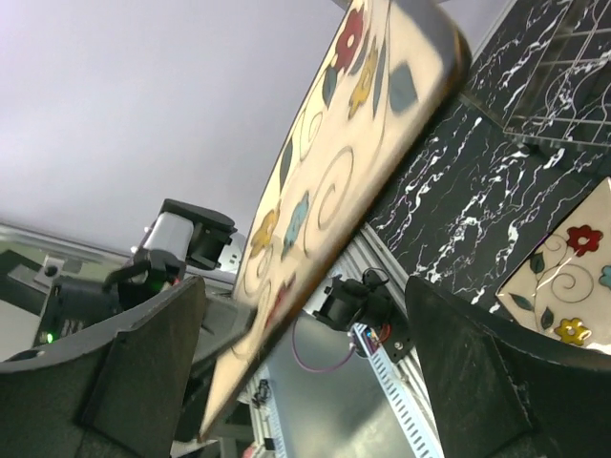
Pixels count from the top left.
Q: Left or right: which way must the jaws travel to line up with the cream floral plate at x=557, y=295? Reply in plain English.
A: To reach the cream floral plate at x=557, y=295, the hand has to go right.
Q: What is the remaining forward travel for the fingers to reach the cream floral plate at x=557, y=295 (cm)? Reply in plain English.
A: The axial distance from the jaws to the cream floral plate at x=557, y=295 is 15.5 centimetres.
